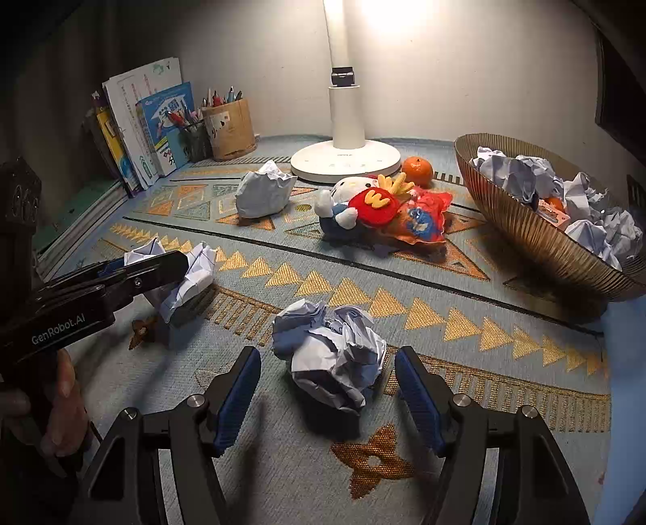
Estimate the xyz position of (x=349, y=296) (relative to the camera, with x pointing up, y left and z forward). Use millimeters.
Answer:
(-7, -17, 175)

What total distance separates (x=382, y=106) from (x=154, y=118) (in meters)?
0.478

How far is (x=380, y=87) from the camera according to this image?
11.83 inches

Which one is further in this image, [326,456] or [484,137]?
[484,137]

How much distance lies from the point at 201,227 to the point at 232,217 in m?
0.041

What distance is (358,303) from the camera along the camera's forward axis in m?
0.170

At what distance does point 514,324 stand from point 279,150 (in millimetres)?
454

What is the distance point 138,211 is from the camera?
352 mm

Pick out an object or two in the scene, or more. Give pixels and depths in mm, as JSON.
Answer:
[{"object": "brown ribbed bowl", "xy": [525, 226], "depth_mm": 121}]

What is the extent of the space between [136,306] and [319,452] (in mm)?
211

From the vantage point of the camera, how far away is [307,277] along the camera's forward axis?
0.191 metres

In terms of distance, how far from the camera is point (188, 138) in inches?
17.51

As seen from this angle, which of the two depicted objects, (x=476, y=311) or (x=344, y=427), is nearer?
(x=344, y=427)

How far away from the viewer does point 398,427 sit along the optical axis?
0.371 ft

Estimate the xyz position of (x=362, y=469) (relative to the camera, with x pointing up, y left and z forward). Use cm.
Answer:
(-9.2, -1.9, 10.0)

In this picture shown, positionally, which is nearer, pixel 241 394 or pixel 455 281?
pixel 241 394

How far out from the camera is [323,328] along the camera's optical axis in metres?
0.114

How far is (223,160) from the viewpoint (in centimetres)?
42.8
